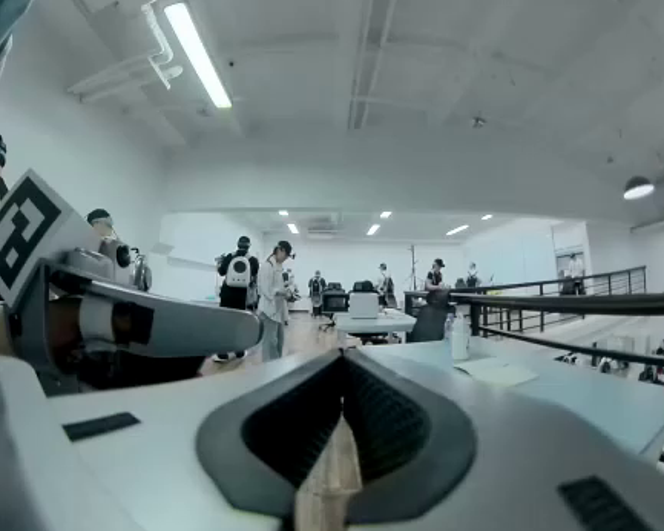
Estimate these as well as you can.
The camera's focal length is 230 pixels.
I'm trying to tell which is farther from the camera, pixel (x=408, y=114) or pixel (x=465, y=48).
Pixel (x=408, y=114).
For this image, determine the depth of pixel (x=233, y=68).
6 ft.
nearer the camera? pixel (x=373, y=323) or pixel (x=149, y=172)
Pixel (x=373, y=323).
